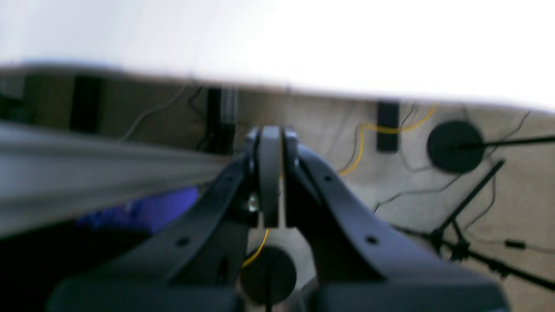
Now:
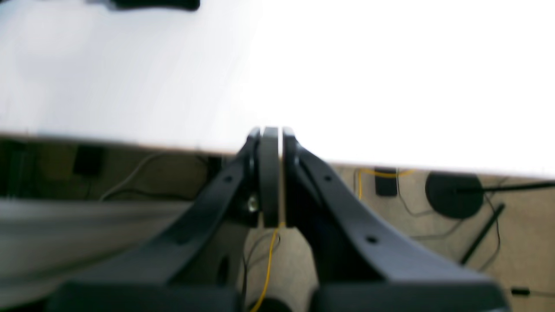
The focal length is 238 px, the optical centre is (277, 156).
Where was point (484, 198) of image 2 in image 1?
[485, 153]
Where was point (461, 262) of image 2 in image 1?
[453, 214]
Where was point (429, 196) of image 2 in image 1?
[430, 152]
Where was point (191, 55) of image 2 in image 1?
out of view
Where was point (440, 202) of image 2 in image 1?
[440, 157]
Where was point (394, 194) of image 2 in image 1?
[395, 149]
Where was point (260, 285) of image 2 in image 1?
[260, 236]
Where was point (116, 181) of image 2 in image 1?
[115, 137]
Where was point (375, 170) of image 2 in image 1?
[377, 126]
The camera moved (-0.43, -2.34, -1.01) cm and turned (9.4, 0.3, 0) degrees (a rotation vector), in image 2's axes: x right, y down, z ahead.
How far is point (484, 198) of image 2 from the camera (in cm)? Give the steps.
In image 1: (485, 153)
Lens distortion: small
Without the rotation = (485, 153) rotated by (-9.4, -0.3, 0) degrees = (485, 192)
Shift in y = 192 - 198 = -6 px, too small to triangulate
Estimated depth: about 98.3 cm
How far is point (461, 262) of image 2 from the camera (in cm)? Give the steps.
In image 1: (453, 214)
Lens distortion: small
Without the rotation = (453, 214) rotated by (-9.4, -0.3, 0) degrees = (461, 257)
Shift in y = 257 - 262 = -5 px, too small to triangulate
Estimated depth: about 93.1 cm
